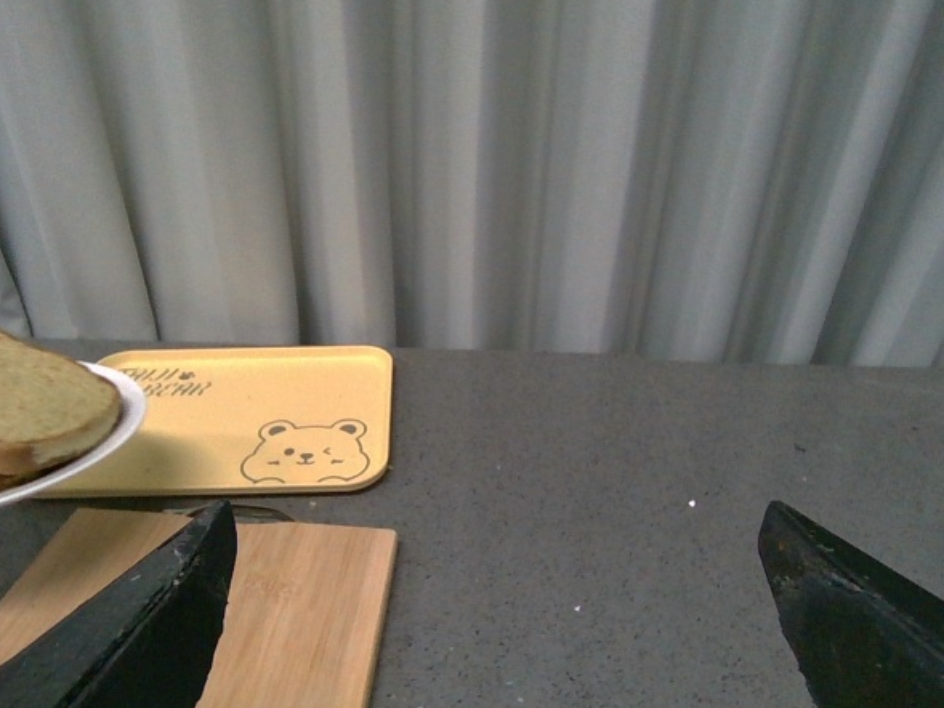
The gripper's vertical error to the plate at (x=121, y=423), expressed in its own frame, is 6.9 inches down.
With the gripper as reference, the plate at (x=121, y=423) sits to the left.
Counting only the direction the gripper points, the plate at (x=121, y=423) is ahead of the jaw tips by 11.0 inches.
